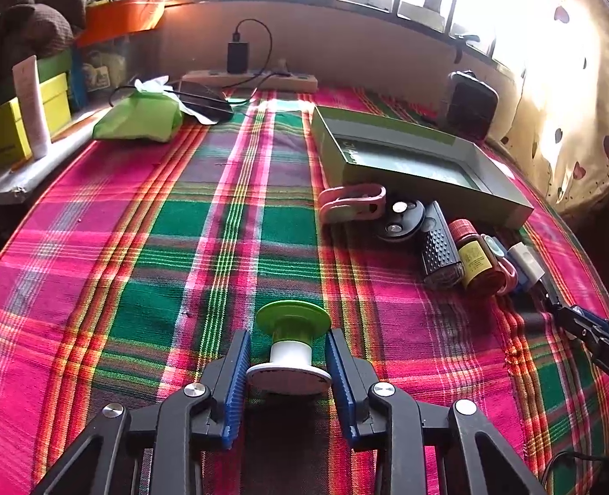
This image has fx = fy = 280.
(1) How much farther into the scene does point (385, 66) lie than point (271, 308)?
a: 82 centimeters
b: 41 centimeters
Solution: b: 41 centimeters
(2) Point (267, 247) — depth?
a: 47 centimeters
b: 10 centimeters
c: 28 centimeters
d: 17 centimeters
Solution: d: 17 centimeters
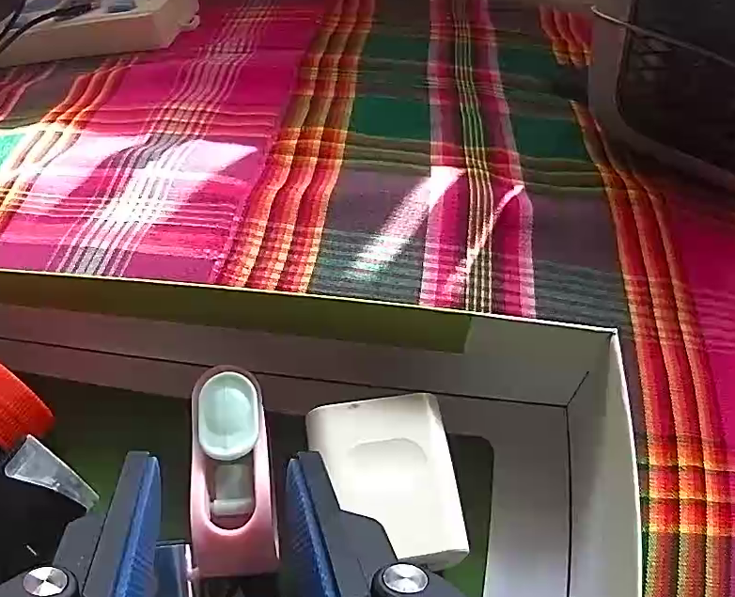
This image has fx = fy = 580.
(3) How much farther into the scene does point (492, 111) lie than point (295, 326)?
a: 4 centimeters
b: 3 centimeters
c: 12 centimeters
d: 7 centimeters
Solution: c: 12 centimeters
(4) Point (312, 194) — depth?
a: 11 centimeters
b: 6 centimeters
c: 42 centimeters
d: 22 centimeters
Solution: d: 22 centimeters
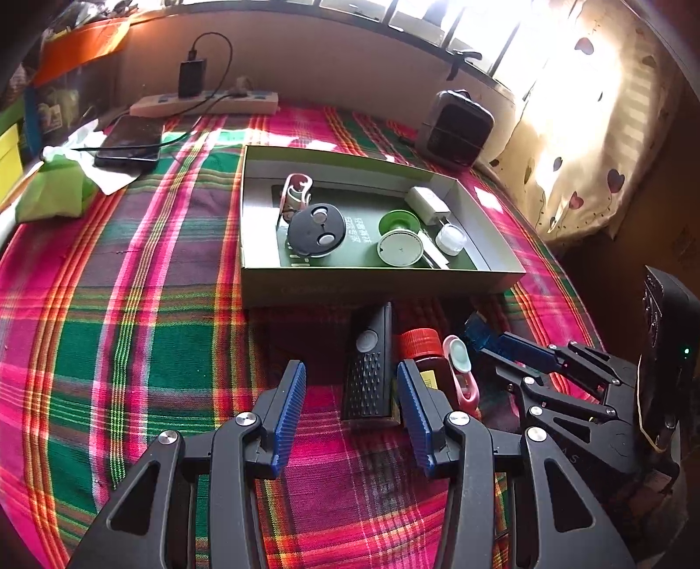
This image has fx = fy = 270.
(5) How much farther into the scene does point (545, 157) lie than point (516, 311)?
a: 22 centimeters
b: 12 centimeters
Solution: a: 22 centimeters
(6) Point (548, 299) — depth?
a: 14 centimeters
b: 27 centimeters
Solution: b: 27 centimeters
